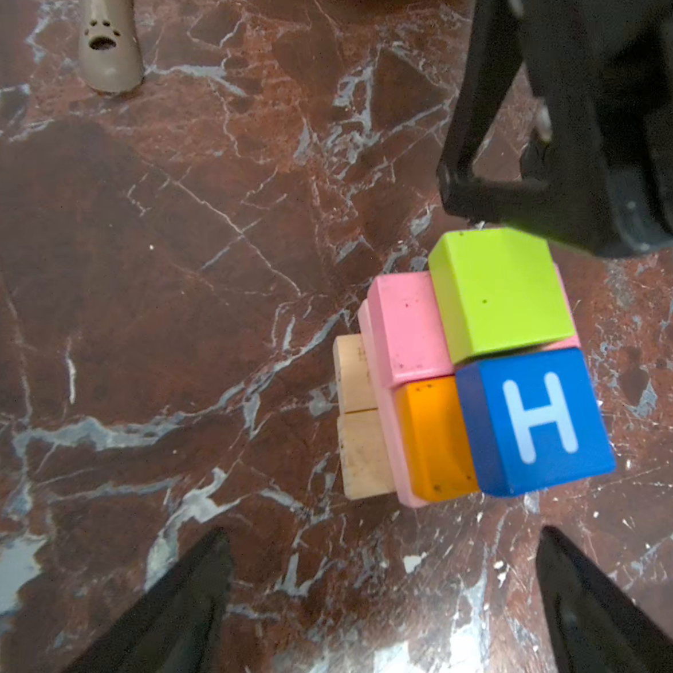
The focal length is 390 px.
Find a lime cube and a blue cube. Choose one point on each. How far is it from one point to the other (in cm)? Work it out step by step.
Lime cube: pixel (501, 290), depth: about 9.8 cm
Blue cube: pixel (537, 420), depth: about 9.1 cm
Gap in the image plane: about 3.0 cm
Depth gap = 9.8 - 9.1 = 0.7 cm
Straight-line distance = sqrt(gap in the image plane^2 + depth gap^2) = sqrt(3.0^2 + 0.7^2) = 3.1 cm
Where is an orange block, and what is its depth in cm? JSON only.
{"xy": [432, 439], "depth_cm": 10.0}
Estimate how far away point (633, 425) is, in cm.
16.6
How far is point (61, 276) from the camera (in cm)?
13.1
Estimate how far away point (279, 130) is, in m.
0.165
